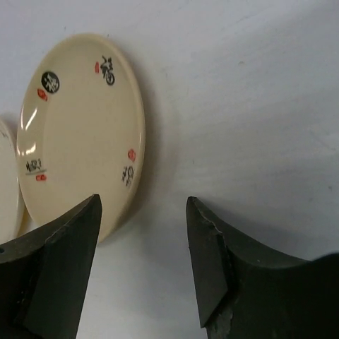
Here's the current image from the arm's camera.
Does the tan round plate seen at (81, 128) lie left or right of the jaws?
Left.
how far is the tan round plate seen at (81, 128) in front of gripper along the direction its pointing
Around 76 mm.
